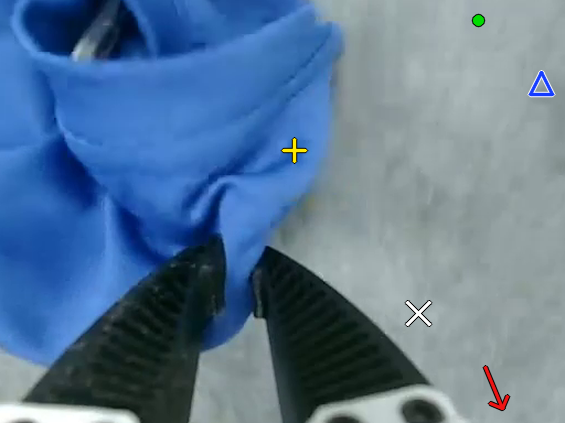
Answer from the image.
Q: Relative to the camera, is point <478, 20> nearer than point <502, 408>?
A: Yes.
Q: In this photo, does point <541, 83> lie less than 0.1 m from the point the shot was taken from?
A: No.
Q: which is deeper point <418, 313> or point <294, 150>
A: point <418, 313>
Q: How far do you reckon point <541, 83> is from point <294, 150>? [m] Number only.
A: 0.112
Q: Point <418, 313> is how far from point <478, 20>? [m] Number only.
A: 0.125
